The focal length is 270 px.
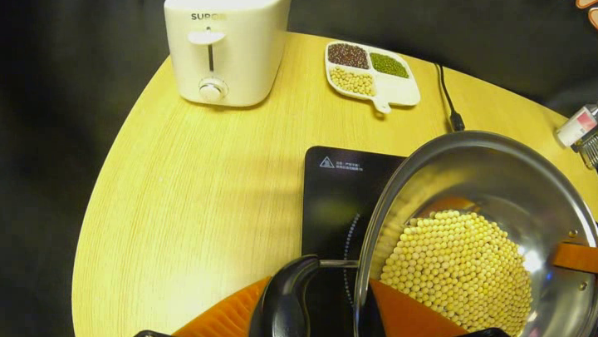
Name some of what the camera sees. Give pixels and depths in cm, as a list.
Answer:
- white divided dish [372, 74]: 35.8 cm
- black side handle [288, 318]: 9.7 cm
- light wooden table [202, 194]: 23.2 cm
- black induction cooktop [335, 194]: 22.5 cm
- white toaster [226, 37]: 20.5 cm

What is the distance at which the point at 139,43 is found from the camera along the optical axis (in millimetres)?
354

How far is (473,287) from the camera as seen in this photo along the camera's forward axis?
0.531 feet

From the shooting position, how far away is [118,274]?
0.583ft

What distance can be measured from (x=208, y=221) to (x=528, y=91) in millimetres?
706

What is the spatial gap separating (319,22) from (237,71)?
231mm

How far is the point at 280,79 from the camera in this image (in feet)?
1.09

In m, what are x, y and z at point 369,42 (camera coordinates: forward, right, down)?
(0.405, 0.119, -0.252)

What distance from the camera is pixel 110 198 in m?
0.21

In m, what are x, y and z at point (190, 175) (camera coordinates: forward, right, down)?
(0.240, -0.104, 0.007)

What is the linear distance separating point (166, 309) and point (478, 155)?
28.7 centimetres

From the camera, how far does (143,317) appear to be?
164 millimetres

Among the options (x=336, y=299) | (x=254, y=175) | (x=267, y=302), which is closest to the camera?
(x=267, y=302)

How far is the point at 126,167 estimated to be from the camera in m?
0.23

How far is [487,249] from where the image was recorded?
182 millimetres

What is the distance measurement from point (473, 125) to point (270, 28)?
14.23 inches

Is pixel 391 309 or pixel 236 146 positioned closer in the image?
pixel 391 309

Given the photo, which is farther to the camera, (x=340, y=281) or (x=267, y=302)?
(x=340, y=281)
